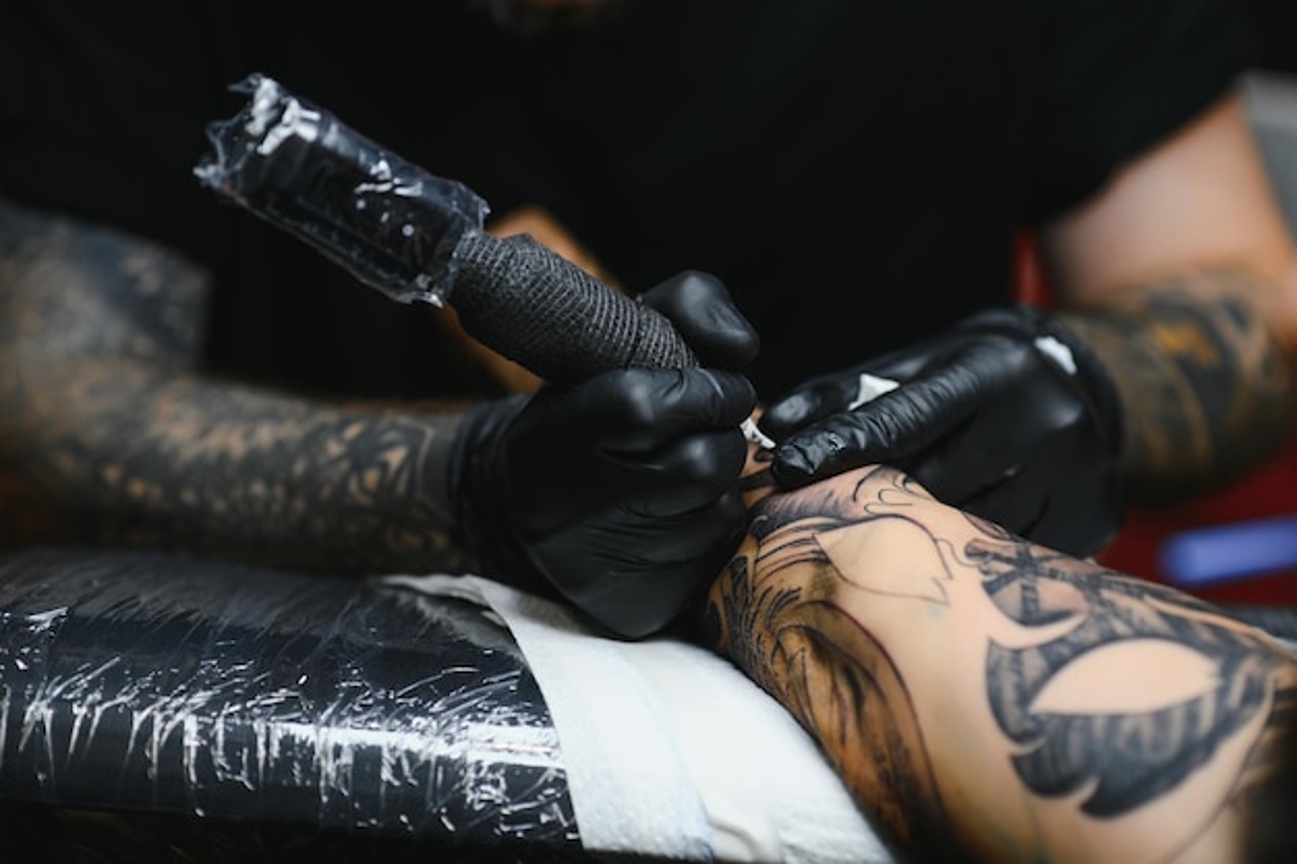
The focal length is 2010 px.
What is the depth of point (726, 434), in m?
0.719
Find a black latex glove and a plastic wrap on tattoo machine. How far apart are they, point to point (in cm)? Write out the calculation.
Black latex glove: pixel (616, 473), depth ≈ 71.3 cm
Plastic wrap on tattoo machine: pixel (340, 193), depth ≈ 65.0 cm
Difference in the image plane ≈ 12.7 cm
Depth difference = 71.3 - 65.0 = 6.3 cm
Straight-line distance = √(difference in the image plane² + depth difference²) = √(12.7² + 6.3²) = 14.2 cm
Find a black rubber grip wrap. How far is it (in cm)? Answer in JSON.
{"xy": [556, 313], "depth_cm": 68.2}
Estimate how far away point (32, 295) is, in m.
1.062
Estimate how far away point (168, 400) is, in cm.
101.4
